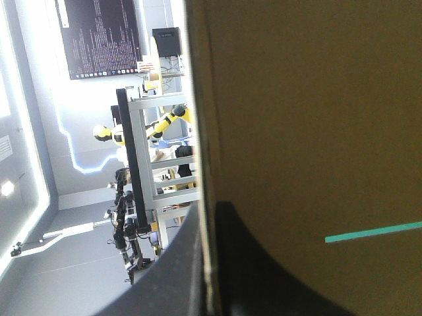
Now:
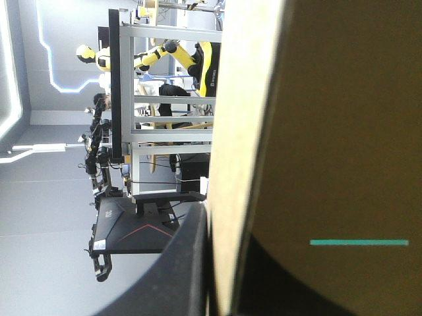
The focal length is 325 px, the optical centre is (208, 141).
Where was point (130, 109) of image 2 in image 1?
[149, 176]
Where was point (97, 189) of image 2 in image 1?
[129, 264]
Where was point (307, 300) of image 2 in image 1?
on the gripper
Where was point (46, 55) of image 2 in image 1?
[66, 141]
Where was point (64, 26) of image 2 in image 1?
[80, 112]
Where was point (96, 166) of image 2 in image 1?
[125, 240]
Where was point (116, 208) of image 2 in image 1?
hidden
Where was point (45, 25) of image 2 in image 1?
[63, 114]
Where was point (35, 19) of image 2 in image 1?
[53, 111]
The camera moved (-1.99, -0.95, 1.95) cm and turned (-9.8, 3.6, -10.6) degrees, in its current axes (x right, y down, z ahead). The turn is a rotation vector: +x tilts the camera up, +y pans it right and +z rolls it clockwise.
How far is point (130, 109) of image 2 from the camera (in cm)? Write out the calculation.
In image 1: (149, 176)
Lens distortion: small
With the camera's turn undone = (149, 176) rotated by (9.8, -3.6, 10.6) degrees = (127, 107)
Shift in x = 127 − 130 = -3 px, too small to triangulate
Estimated depth ≈ 197.0 cm
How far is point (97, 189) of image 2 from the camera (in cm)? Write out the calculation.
In image 1: (129, 264)
Lens distortion: small
With the camera's turn undone = (129, 264) rotated by (9.8, -3.6, 10.6) degrees = (95, 188)
Shift in x = 95 − 97 = -2 px, too small to triangulate
Estimated depth ≈ 228.0 cm
